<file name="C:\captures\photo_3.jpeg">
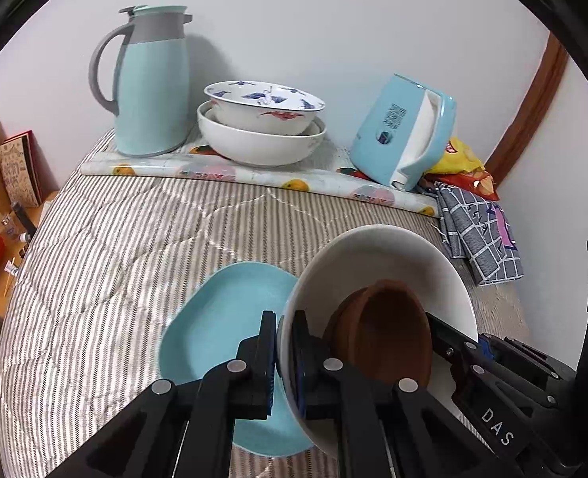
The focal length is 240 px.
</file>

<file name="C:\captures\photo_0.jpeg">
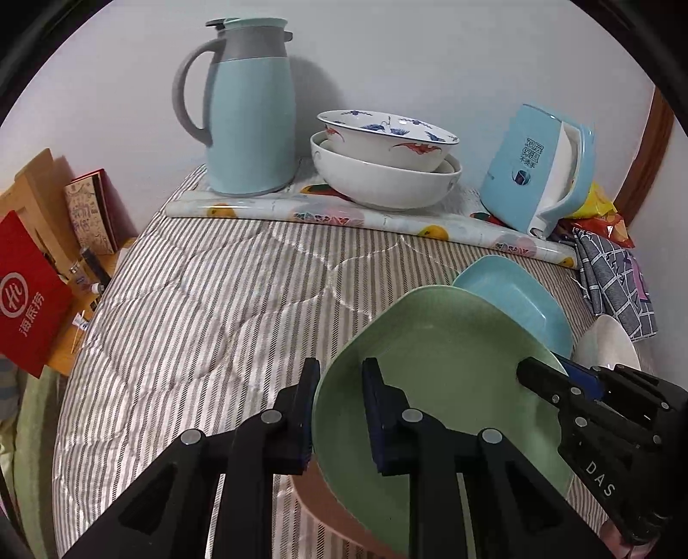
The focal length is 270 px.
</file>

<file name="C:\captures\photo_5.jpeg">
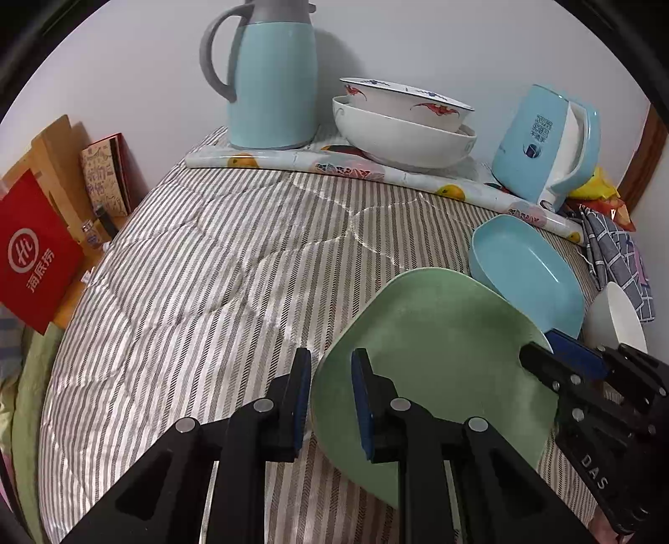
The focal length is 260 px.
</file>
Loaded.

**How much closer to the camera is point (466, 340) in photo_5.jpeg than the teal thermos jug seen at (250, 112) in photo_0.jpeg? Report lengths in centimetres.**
8.2

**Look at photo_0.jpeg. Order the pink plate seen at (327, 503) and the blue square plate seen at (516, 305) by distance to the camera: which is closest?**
pink plate

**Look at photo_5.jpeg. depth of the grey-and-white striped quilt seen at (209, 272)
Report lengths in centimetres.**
18.7

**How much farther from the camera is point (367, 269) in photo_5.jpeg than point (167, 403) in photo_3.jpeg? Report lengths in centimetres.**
14.8

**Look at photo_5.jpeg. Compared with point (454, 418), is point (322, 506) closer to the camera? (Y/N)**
Y.

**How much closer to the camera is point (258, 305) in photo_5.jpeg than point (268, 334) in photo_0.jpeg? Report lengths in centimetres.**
2.9

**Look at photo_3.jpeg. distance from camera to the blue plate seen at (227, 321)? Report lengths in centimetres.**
19.1

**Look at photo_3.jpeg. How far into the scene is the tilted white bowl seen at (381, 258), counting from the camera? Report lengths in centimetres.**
13.8

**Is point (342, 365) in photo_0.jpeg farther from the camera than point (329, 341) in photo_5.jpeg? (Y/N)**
N.

